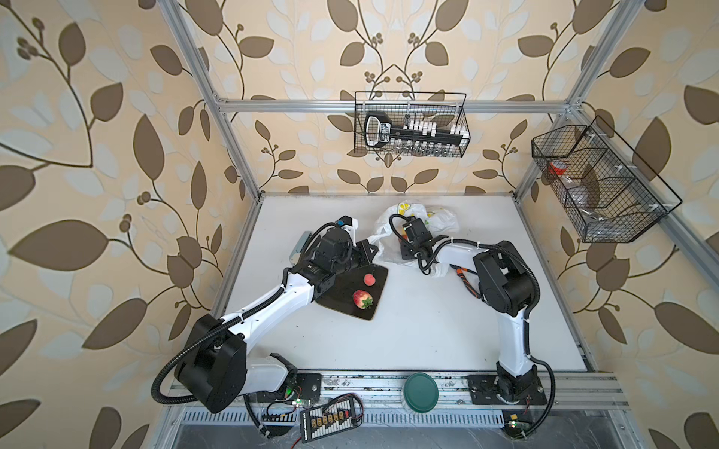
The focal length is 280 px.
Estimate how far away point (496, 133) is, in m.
1.031
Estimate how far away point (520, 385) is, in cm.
63.9
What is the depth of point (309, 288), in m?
0.565
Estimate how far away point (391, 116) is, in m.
0.856
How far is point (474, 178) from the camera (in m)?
1.205
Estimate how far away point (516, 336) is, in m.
0.591
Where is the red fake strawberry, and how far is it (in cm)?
(363, 300), 86.2 cm
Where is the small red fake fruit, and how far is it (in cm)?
(369, 279), 92.8 cm
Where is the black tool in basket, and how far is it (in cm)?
(379, 130), 85.8 cm
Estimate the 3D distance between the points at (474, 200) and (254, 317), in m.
1.025
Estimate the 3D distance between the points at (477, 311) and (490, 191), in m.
0.586
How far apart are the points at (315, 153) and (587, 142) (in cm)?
91.9
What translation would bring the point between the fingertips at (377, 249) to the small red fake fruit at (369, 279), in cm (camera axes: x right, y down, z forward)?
-2.5, 11.3, 10.9
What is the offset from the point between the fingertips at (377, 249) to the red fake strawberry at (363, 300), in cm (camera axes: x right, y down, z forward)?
-4.3, 16.4, 4.2
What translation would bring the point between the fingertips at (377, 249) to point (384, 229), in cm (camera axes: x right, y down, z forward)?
2.2, -5.6, 3.4
